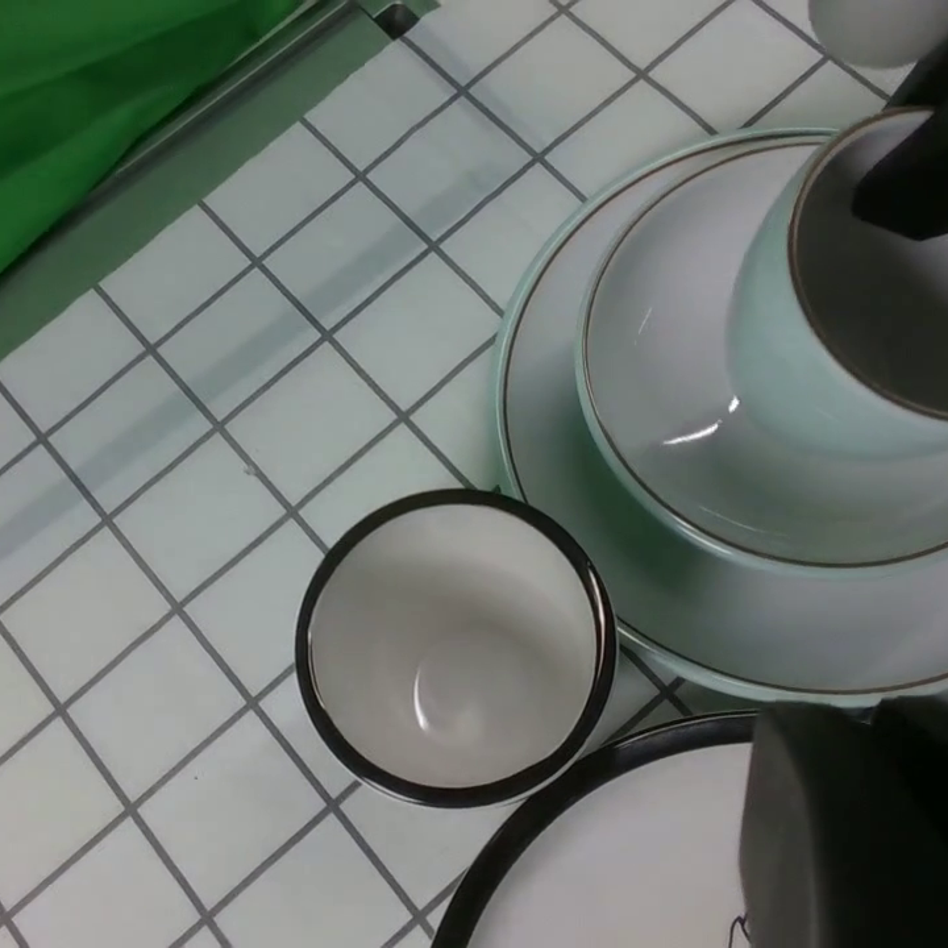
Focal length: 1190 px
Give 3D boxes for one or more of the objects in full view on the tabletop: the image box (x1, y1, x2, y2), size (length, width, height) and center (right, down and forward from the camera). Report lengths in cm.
white cup with black rim: [295, 488, 618, 807], [7.3, 7.3, 7.7], [-0.2, 5.2, 31.5] cm

